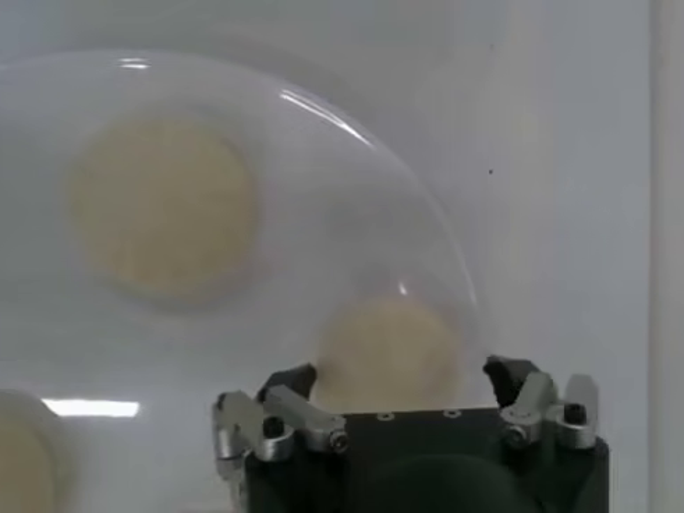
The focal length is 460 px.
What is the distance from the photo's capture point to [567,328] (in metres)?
0.310

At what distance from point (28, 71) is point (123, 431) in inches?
6.63

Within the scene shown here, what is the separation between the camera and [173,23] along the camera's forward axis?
0.253m

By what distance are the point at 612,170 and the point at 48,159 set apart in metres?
0.364

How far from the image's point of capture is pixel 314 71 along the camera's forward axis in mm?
275

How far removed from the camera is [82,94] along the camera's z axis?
221 millimetres

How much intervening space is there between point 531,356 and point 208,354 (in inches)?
8.07

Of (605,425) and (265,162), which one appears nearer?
(265,162)

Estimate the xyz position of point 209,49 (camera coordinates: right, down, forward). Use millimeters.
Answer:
(-71, -112, 257)

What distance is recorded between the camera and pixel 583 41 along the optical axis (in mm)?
345

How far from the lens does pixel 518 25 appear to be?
1.075 feet

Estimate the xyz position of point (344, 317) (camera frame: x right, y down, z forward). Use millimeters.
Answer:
(2, 34, 258)

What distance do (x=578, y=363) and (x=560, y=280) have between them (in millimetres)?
59

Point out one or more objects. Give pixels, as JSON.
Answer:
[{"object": "bun", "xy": [386, 351]}]

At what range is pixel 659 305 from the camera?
1.105 ft

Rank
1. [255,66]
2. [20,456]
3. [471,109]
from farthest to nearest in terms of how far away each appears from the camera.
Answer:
[471,109]
[255,66]
[20,456]

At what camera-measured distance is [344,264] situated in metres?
0.260
